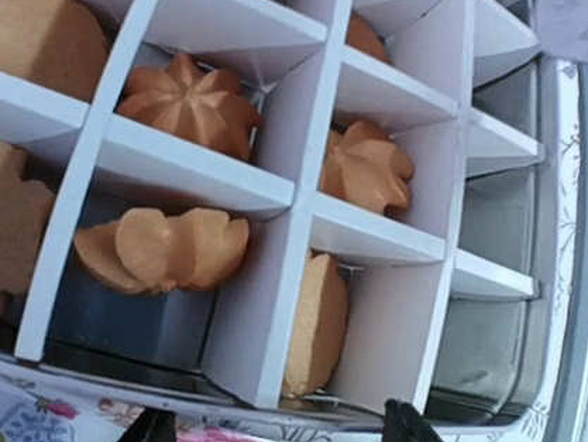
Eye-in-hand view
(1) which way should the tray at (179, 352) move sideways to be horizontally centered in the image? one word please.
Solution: Right.
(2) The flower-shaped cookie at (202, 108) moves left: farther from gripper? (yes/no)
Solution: Yes.
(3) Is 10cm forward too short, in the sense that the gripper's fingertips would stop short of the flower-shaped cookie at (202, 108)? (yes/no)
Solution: No.
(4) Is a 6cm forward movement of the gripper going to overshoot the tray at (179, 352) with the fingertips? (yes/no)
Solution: Yes.
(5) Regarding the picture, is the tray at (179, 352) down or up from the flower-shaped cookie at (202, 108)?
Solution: Down.
